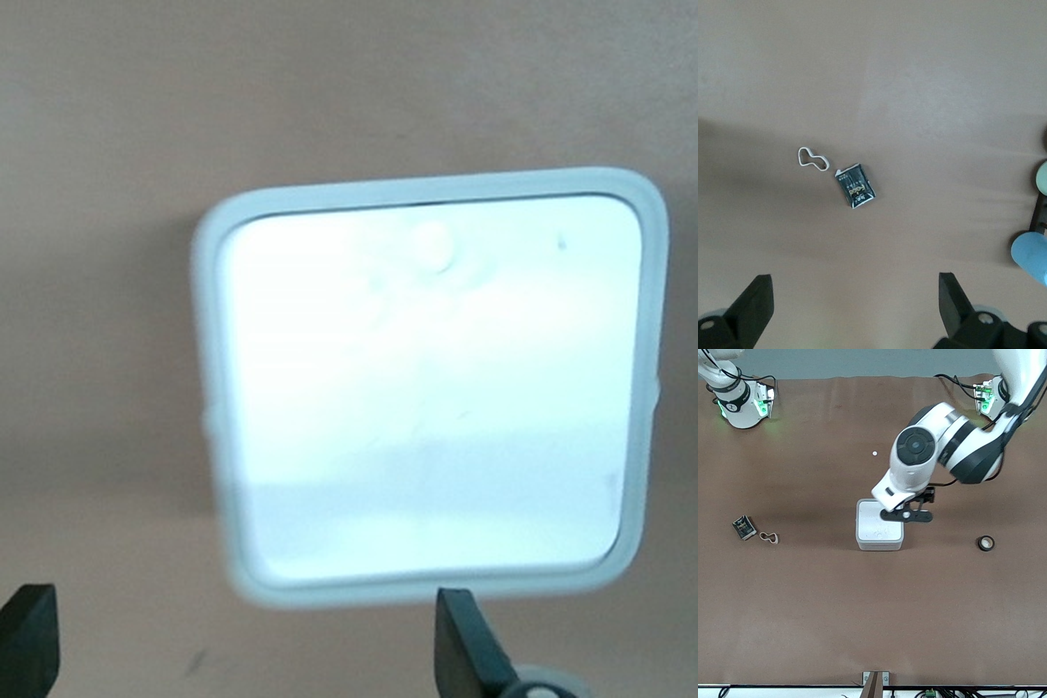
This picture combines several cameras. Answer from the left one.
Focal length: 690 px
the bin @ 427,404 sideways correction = 5.7 cm to the right
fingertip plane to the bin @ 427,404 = 7.5 cm
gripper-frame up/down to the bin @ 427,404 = 4.6 cm up
